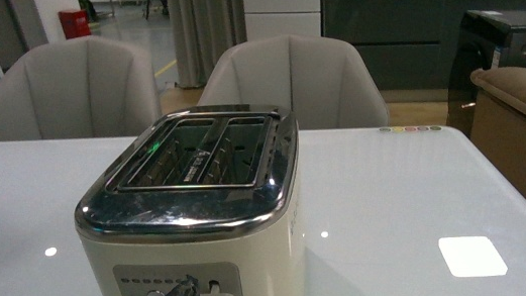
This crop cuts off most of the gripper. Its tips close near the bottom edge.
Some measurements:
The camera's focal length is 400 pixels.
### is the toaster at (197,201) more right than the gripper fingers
Nope.

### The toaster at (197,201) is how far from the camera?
10.6 inches.

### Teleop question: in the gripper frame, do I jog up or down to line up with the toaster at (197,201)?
Down.

